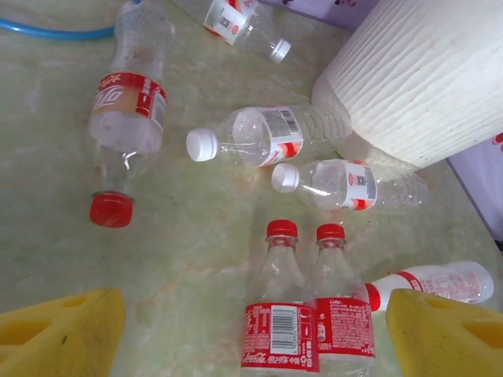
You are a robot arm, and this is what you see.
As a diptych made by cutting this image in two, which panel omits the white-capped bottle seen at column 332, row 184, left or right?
Left.

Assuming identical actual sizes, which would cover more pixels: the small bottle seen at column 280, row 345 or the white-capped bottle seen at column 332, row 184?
The small bottle.

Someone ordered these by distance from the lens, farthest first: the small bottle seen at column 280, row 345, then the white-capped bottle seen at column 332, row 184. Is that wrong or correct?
Wrong.

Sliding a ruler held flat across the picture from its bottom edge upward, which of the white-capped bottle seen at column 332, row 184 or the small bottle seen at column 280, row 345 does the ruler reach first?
The small bottle.

